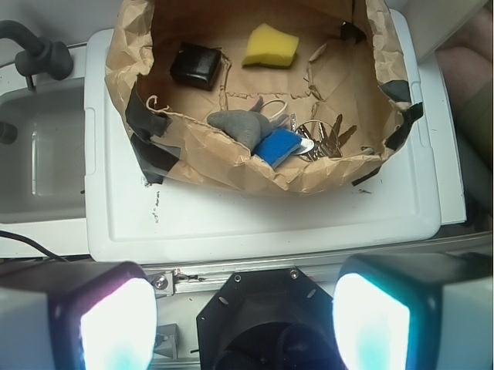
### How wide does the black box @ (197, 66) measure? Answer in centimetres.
5 centimetres.

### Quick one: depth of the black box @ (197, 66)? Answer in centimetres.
28 centimetres.

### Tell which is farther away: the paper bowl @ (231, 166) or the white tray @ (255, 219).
The white tray.

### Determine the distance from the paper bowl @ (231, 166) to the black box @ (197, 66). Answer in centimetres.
17 centimetres.

